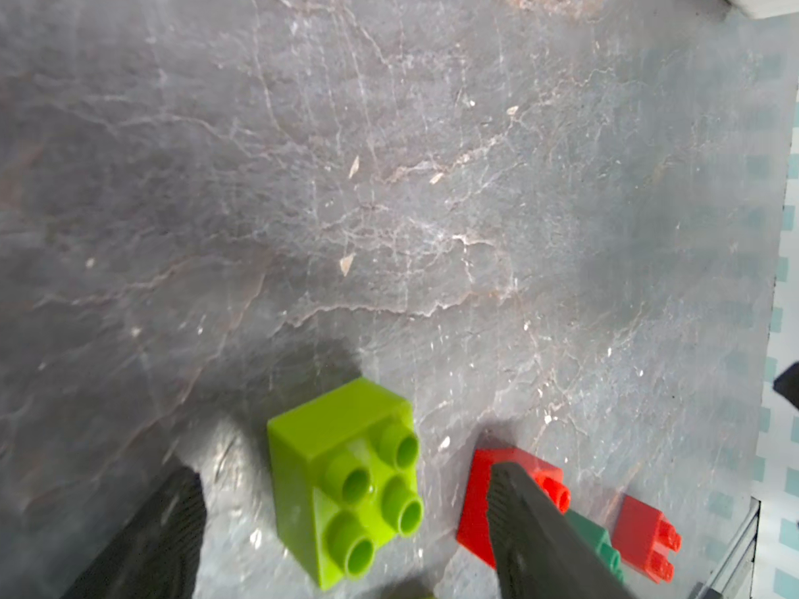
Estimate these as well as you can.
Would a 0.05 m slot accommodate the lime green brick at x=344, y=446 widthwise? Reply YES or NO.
YES

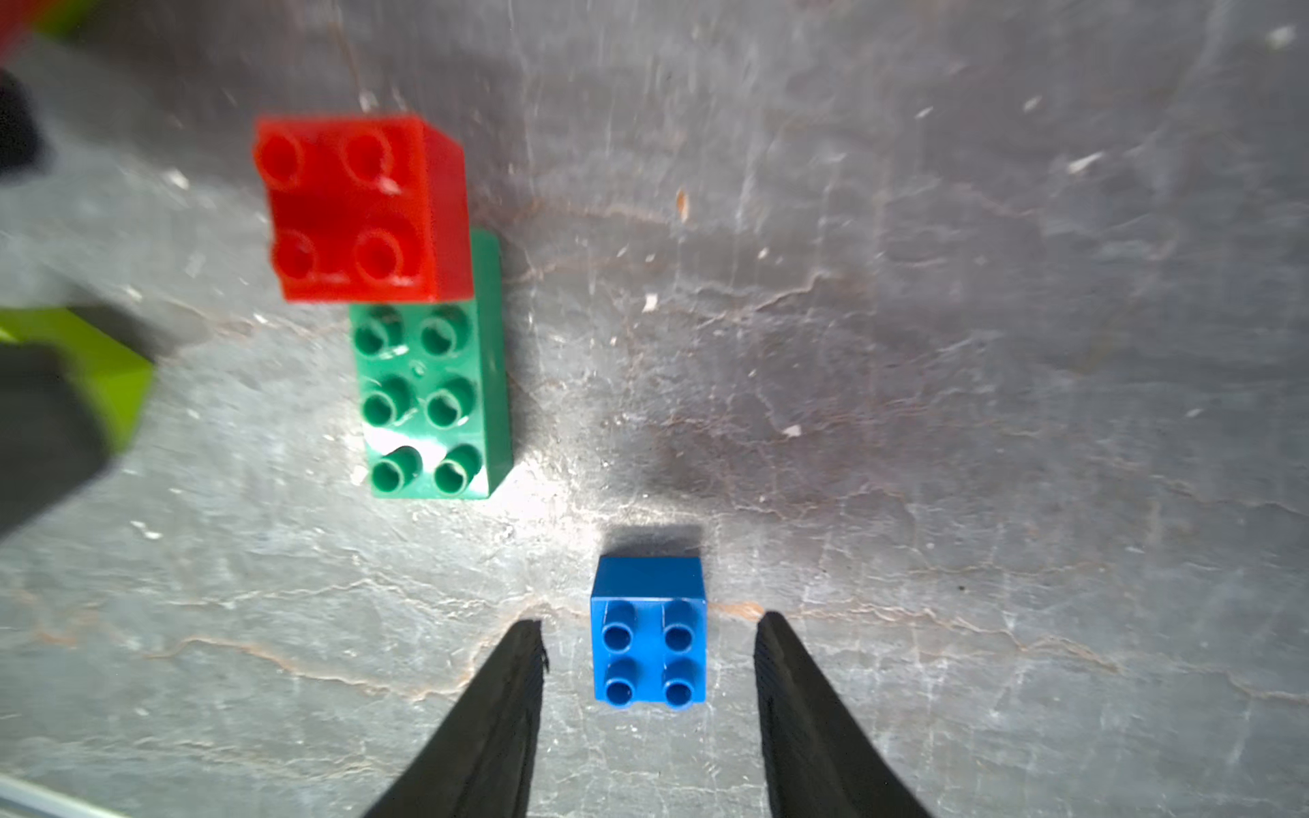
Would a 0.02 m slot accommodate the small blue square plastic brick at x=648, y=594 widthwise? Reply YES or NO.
NO

